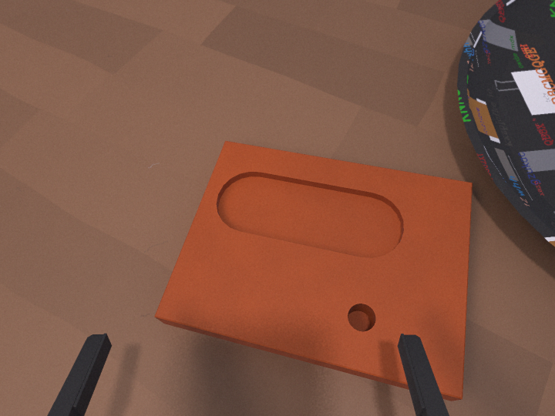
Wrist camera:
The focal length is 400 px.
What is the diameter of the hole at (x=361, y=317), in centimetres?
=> 1.1 centimetres
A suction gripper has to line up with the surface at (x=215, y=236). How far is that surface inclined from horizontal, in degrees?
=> 0°
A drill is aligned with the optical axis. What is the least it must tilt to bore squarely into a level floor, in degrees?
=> 29°
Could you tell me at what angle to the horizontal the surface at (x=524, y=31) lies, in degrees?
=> 28°
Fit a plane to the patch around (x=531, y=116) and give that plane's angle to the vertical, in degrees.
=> 90°
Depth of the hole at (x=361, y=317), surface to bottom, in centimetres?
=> 1.2 centimetres
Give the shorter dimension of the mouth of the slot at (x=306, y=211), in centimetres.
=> 3.3 centimetres
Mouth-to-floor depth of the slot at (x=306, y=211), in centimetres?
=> 0.4 centimetres
